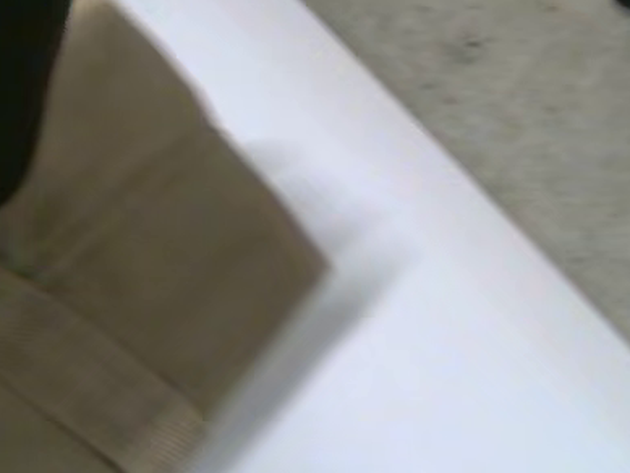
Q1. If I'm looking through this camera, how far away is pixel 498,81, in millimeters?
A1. Somewhere near 505 mm.

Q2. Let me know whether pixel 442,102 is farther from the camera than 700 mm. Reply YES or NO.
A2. NO.

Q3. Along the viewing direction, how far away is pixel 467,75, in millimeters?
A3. 514 mm from the camera.

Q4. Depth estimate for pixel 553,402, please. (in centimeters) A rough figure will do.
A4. It's 32 cm away.

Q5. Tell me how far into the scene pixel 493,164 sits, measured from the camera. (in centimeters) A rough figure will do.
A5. Roughly 52 cm.

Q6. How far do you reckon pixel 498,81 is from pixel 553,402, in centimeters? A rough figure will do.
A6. About 28 cm.

